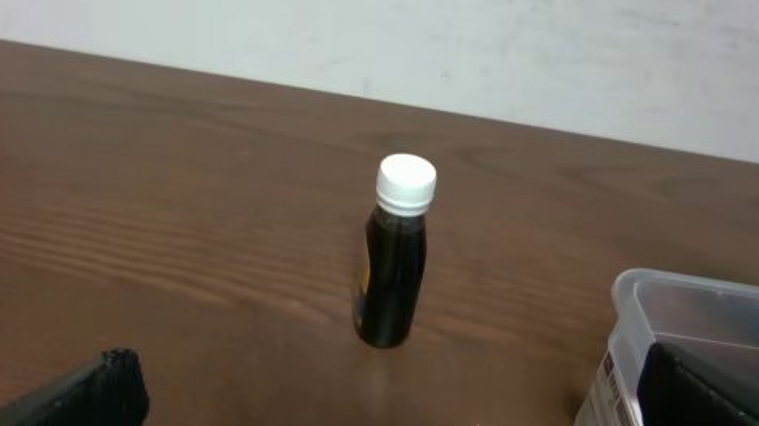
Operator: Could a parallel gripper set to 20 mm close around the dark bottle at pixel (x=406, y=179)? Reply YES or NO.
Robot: NO
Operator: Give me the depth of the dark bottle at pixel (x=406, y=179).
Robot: It's roughly 260 mm from the lens.
